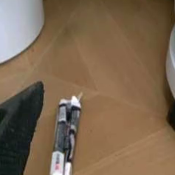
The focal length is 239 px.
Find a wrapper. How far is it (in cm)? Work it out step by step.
Pixel: (63, 151)
Endpoints: (53, 150), (74, 152)
Size in the image = √((74 − 53)² + (152 − 150)²) = 21 px
Real size ≈ 4.0 cm
Distance = focal length × real size / size in the image = 239 × 4.0 / 21 = 45.5 cm
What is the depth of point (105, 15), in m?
0.81
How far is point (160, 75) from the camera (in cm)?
64.0
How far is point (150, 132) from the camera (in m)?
0.53
